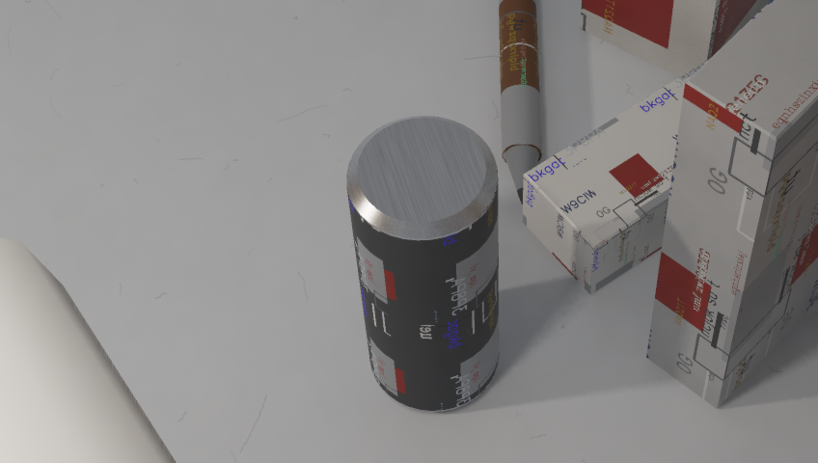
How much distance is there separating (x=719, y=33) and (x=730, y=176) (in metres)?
0.202

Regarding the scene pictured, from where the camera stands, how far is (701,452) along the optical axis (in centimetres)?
66.9

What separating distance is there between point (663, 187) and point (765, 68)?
0.155 meters

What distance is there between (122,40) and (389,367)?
0.239 meters

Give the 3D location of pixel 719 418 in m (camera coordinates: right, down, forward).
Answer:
(0.124, 0.075, 0.677)

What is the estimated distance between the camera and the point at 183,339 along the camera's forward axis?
709 millimetres

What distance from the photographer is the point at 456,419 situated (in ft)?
2.239

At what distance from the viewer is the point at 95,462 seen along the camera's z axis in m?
0.305

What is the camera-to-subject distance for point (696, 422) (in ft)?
2.220

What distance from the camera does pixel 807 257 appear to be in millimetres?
649

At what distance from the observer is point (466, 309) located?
0.622 m

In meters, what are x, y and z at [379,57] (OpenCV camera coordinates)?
(-0.014, -0.081, 0.790)

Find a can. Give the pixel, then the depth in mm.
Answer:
[427, 259], 587 mm

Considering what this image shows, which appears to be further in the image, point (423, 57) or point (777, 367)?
point (423, 57)

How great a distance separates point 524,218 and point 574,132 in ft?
0.181

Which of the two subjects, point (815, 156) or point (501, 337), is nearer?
point (815, 156)

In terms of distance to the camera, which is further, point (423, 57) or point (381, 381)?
point (423, 57)

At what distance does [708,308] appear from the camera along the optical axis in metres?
0.630
